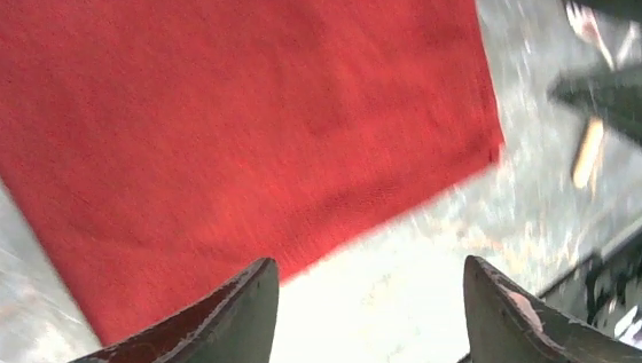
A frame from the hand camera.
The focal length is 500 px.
Depth of point (x=498, y=72) from the viewer?
Answer: 0.31 meters
How far apart are point (x=0, y=102) and point (x=21, y=78) in real space, point to point?
Answer: 0.01 meters
How do point (x=508, y=237) and point (x=15, y=39) compare, which is closer to the camera?
Answer: point (x=15, y=39)
Need to know the nearer one: point (x=157, y=279) or point (x=469, y=283).
Answer: point (x=469, y=283)
Camera distance of point (x=21, y=78)?
Answer: 0.20 meters
How far do you reckon point (x=508, y=237) is from point (x=469, y=283)?
Answer: 0.24 meters
How far back from the lens is point (x=0, y=102)?
Answer: 0.20 meters
Estimate the true distance between point (x=15, y=39) and point (x=157, y=279).
Answer: 0.11 meters
